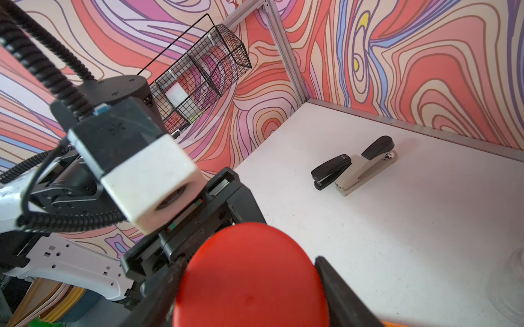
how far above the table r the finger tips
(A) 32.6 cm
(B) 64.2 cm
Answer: A
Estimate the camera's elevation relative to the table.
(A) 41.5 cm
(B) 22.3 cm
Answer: A
